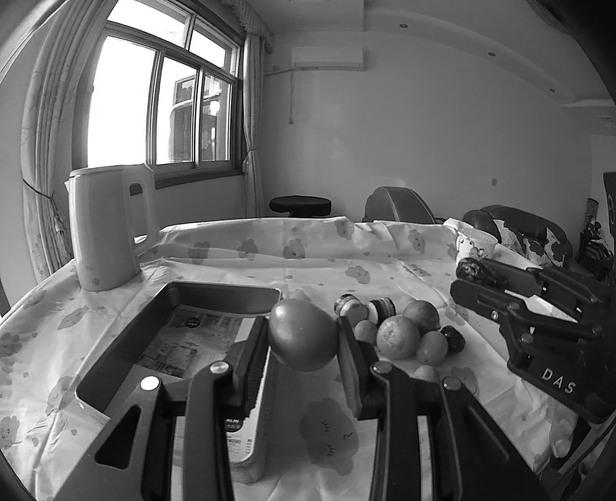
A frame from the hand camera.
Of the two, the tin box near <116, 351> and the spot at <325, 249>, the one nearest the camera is the tin box near <116, 351>.
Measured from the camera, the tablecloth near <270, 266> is 41.9 cm away.
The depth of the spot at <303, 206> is 207.9 cm.
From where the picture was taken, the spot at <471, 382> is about 17.6 cm away.
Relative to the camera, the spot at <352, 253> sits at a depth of 47.1 cm.
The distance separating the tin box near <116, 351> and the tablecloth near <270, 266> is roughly 29.7 cm.
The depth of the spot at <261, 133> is 235.3 cm.
